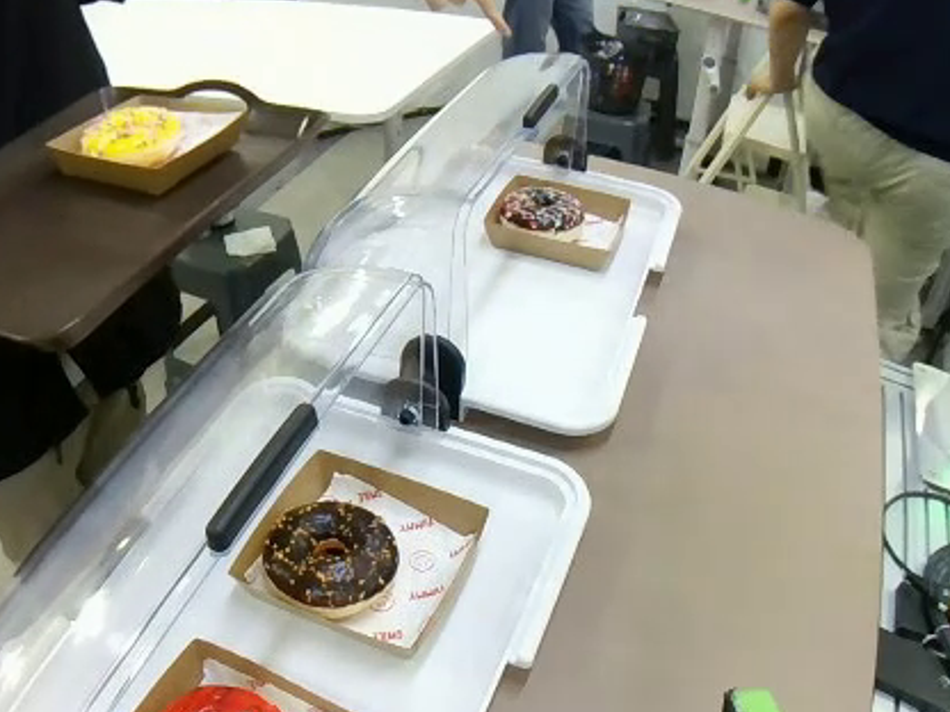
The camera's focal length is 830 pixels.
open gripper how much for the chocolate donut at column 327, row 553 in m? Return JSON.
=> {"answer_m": 0.093}
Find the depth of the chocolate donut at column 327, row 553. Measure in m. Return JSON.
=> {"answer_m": 0.562}
